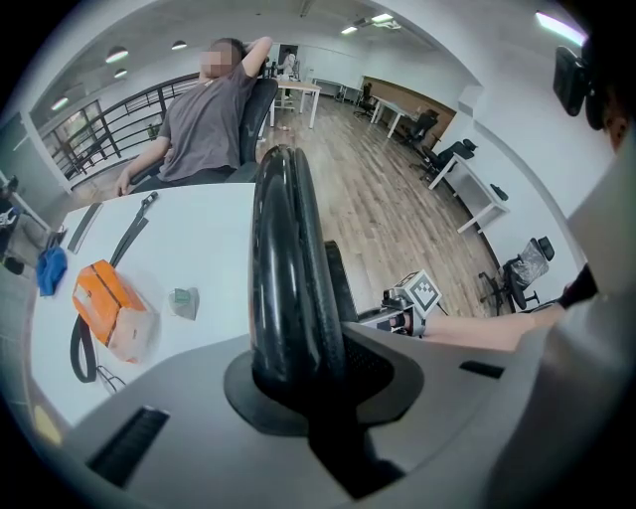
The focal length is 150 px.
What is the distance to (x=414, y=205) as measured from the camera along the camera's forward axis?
1.786 metres

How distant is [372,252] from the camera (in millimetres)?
1262

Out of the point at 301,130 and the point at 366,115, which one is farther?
the point at 366,115

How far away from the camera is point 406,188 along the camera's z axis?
6.435ft

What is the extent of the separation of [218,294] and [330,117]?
4.410m

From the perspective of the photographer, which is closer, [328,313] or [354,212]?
[328,313]

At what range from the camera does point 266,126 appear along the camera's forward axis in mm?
2149

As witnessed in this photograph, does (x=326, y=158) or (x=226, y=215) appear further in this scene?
(x=326, y=158)

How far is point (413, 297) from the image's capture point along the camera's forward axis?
230 mm

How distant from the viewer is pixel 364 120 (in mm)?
3568

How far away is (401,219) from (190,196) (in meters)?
1.827

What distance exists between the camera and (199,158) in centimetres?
48.1

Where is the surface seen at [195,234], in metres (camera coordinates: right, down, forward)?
(-0.246, -0.030, 0.252)

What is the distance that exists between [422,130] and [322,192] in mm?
3405

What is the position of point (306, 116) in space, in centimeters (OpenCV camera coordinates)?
(-24.7, -302.3, 275.0)

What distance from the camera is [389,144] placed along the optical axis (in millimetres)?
2836

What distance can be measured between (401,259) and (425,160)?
120.21 inches

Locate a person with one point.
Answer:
[204, 119]
